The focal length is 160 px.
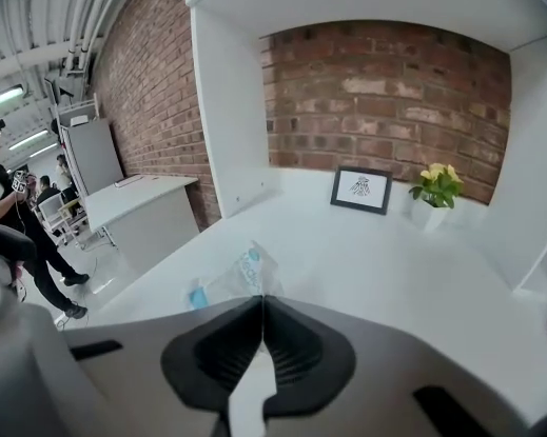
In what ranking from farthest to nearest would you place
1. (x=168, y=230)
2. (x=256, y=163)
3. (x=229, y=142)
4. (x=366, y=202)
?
(x=168, y=230) → (x=256, y=163) → (x=366, y=202) → (x=229, y=142)

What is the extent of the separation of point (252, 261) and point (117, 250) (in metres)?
0.833

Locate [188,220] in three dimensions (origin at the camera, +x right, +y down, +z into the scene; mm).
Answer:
(-522, 13, 899)

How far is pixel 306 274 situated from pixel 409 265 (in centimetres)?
19.5

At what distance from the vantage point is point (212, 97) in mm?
273

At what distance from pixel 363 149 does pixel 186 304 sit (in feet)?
1.885

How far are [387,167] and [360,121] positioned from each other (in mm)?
160

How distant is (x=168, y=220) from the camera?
2.542 feet

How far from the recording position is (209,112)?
277mm

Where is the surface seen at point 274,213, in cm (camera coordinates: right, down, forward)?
(0.3, -1.4, 41.7)

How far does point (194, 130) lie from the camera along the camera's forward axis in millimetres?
709

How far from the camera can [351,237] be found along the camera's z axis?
316mm

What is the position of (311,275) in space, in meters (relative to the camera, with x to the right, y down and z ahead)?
(0.061, 0.090, 0.242)

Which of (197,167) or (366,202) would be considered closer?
(366,202)

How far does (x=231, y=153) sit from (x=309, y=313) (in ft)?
1.235

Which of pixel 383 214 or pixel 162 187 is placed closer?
pixel 383 214

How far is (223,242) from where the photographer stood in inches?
12.61

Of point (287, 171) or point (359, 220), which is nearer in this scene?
point (359, 220)

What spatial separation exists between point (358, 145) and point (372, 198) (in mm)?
175

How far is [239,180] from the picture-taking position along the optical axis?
419 millimetres

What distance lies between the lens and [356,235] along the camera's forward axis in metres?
0.321

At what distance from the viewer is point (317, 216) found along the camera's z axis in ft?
1.298

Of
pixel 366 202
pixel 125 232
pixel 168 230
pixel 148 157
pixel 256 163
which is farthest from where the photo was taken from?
pixel 148 157
